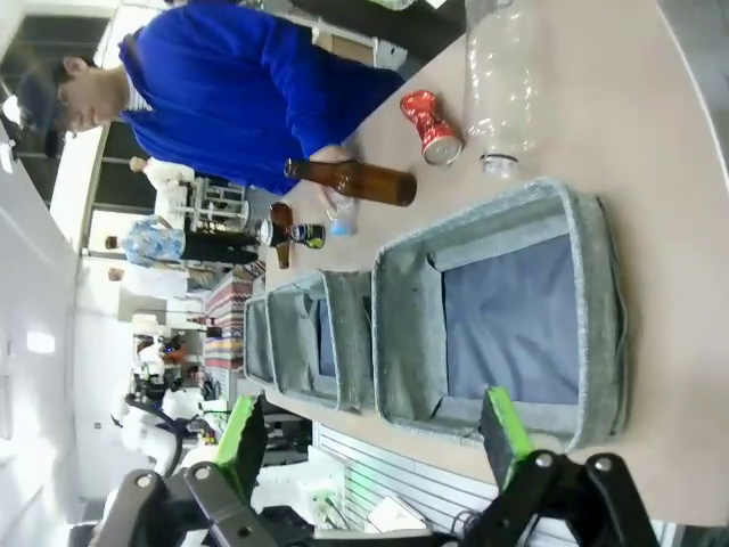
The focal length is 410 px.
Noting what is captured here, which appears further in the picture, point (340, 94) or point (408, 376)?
point (340, 94)

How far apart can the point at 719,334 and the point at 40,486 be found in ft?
15.23

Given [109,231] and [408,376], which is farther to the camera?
[109,231]

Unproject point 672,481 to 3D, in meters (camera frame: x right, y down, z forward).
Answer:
(0.253, 0.164, 0.241)

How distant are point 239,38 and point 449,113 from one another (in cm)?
48.8

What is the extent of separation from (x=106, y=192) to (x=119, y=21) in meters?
2.00

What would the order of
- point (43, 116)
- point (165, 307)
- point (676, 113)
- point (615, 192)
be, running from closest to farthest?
point (676, 113) < point (615, 192) < point (43, 116) < point (165, 307)

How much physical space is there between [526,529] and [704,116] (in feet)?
1.14

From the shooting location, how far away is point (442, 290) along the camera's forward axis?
52.2 centimetres

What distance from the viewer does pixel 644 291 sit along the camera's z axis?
292 millimetres

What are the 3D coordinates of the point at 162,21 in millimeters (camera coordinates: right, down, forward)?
(-427, -550, 671)

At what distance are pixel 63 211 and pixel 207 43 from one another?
448.7 cm

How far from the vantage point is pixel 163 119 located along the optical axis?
0.81m

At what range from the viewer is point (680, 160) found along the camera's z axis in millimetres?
258

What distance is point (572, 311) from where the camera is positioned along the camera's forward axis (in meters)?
0.35

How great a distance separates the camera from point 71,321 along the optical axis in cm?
461.3

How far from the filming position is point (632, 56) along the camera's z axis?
0.29m

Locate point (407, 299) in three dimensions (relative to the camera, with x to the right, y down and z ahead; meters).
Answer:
(0.055, 0.022, 0.538)

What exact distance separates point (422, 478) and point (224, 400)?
1787 mm

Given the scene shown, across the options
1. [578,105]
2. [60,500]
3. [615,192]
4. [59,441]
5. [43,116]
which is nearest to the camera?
[615,192]

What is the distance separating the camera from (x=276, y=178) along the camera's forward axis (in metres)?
1.04

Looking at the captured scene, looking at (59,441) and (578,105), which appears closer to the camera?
(578,105)

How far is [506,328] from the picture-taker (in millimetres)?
423
